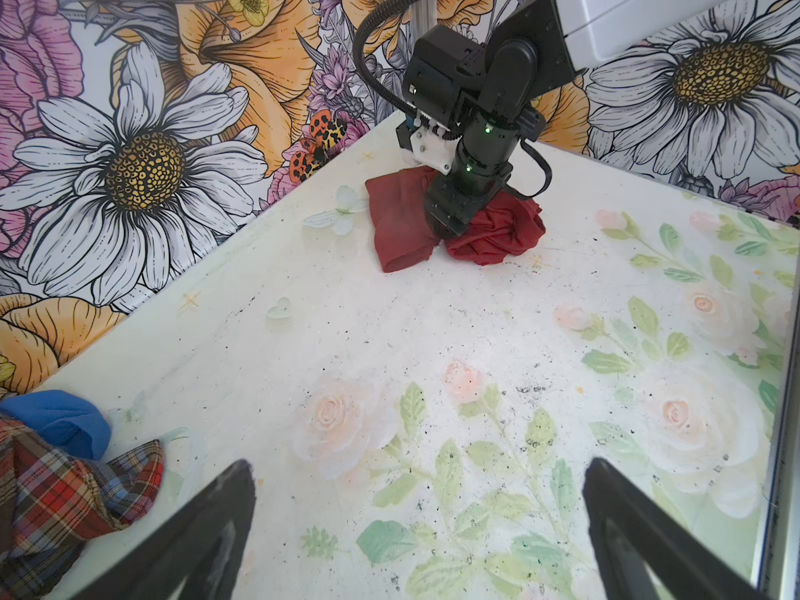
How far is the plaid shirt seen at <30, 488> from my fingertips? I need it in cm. 41.7
